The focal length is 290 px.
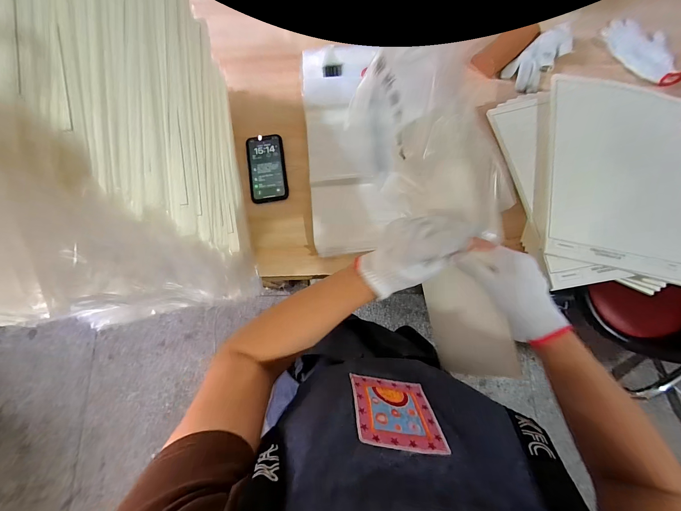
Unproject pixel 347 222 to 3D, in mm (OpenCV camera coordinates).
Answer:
(14, -66, 563)

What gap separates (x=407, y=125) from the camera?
1.294 ft

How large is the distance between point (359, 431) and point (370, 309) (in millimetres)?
1135

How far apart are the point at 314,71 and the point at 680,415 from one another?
204.7 centimetres

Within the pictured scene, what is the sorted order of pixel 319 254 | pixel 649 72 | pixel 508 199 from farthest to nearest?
pixel 649 72
pixel 319 254
pixel 508 199

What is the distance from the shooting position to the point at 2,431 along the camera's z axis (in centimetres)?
128.0

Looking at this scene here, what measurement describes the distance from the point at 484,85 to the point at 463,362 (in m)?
0.591

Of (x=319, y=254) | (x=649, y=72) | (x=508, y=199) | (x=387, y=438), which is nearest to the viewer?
(x=387, y=438)

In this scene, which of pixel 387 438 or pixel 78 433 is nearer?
pixel 387 438

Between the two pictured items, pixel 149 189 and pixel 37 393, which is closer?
pixel 149 189

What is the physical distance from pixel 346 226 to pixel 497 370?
13.35 inches

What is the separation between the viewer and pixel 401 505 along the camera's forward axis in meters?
0.188

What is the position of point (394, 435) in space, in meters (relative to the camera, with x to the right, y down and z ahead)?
(0.046, 0.154, 0.248)

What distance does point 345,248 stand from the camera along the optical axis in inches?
22.02

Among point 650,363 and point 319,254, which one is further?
point 650,363

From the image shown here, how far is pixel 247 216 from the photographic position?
576 mm

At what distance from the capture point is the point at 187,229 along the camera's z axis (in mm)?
301

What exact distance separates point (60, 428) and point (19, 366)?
34.1 centimetres

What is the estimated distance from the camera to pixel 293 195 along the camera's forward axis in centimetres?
60.9

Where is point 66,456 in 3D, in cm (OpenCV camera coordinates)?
(-120.3, 87.9, 126.7)

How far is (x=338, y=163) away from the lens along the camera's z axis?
60.3 centimetres

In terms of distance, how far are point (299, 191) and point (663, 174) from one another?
65.7cm

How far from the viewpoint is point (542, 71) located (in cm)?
64.1
